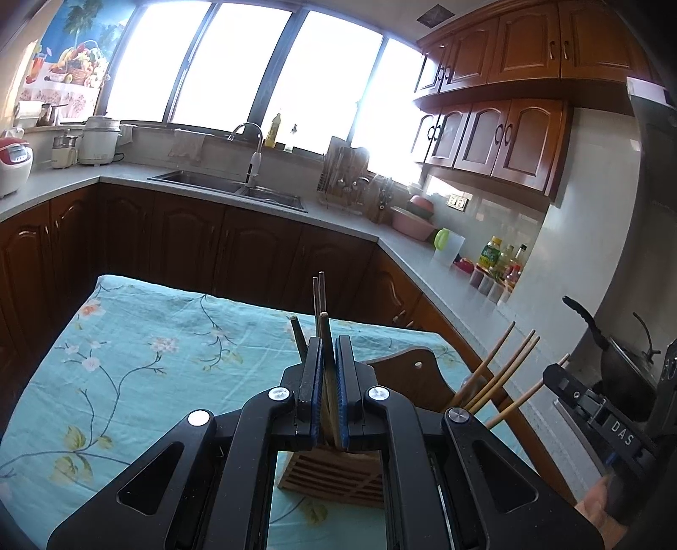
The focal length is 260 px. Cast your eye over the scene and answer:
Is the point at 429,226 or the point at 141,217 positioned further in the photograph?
the point at 429,226

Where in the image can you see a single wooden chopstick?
(324, 328)

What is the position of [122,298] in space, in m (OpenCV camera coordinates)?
(-0.356, 0.036, 0.356)

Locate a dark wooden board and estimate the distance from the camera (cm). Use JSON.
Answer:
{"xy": [406, 364], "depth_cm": 20.0}

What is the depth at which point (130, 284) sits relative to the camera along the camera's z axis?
1.296 ft

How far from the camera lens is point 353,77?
144.5 cm

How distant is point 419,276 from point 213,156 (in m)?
1.357

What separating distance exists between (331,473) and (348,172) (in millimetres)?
1459

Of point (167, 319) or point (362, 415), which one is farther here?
point (167, 319)

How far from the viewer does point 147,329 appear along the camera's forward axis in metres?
0.330

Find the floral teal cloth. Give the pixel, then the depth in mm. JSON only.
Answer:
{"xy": [127, 360], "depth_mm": 265}

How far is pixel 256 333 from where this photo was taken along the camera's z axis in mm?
421

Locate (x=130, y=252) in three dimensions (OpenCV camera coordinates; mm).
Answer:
(-960, -126, 1017)

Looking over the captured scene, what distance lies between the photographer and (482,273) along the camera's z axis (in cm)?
95.3

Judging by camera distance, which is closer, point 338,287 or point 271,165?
point 338,287

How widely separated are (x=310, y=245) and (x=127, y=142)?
4.635 feet

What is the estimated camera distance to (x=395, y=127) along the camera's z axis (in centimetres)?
164.8

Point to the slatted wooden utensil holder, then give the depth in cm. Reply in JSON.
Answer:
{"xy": [334, 476], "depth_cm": 17.7}

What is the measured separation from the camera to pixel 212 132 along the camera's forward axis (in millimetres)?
1407

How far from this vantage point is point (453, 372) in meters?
0.485
